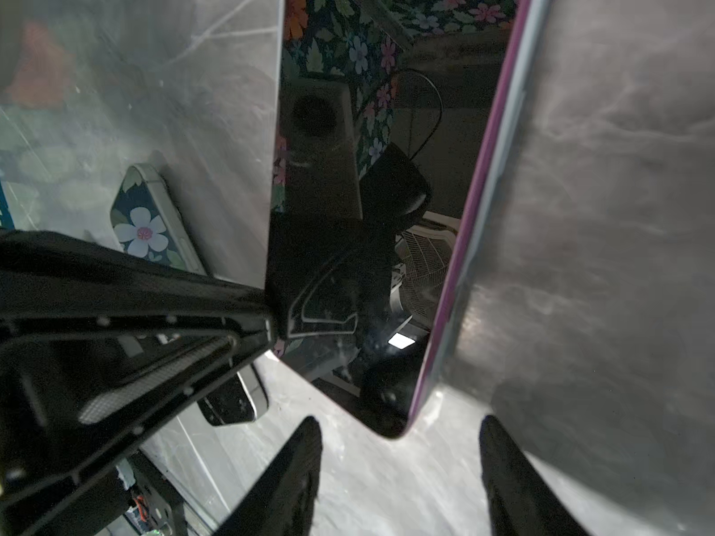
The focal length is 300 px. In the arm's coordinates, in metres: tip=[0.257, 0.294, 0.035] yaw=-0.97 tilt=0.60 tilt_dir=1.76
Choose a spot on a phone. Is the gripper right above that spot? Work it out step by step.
Phone: pixel (149, 228)
Spot straight below the gripper: (405, 414)
Gap right in the picture ≈ -0.162 m
Gap up in the picture ≈ 0.048 m
Picture right, in the arm's axes = (cos(yaw), sin(yaw)) = (cos(-0.97), sin(-0.97)) = (0.565, -0.825)
Picture up, in the arm's axes = (-sin(yaw), cos(yaw)) = (0.825, 0.565)
Move = gap right × picture right + gap up × picture up = -0.162 × (0.565, -0.825) + 0.048 × (0.825, 0.565) = (-0.052, 0.161) m
Target = tip + move = (0.257, 0.294) + (-0.052, 0.161) = (0.205, 0.455) m
Length of the move = √((-0.052)² + 0.161²) = 0.169 m
Lined up (within 0.02 m)? 0.169 ≥ 0.02, so no
